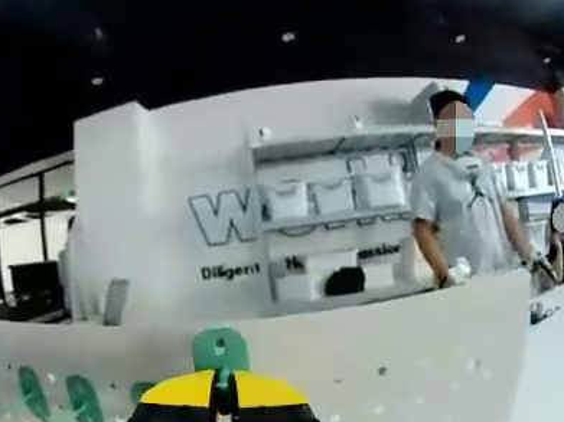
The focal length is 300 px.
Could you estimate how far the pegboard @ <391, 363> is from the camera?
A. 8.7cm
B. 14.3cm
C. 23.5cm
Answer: B.
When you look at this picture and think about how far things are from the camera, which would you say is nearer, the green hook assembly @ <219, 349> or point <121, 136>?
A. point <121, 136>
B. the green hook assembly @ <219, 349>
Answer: B.
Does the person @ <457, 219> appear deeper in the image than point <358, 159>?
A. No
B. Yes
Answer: A.
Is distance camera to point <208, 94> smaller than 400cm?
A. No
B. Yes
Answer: B.
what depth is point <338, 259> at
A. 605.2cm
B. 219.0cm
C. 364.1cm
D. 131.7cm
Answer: B.
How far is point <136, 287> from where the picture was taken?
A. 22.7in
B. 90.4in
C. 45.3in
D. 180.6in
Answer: B.
